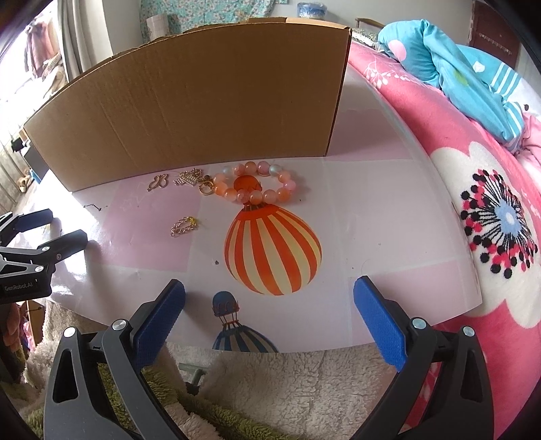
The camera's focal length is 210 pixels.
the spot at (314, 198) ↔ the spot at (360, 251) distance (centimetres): 5
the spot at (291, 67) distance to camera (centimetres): 10
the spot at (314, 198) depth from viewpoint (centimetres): 14
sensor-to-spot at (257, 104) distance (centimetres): 12
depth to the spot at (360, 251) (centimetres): 12
